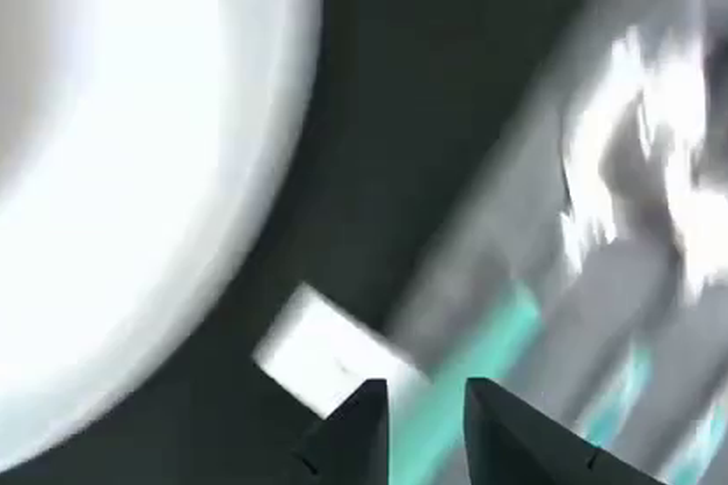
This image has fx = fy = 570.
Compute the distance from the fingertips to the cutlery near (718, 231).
10.5 cm.
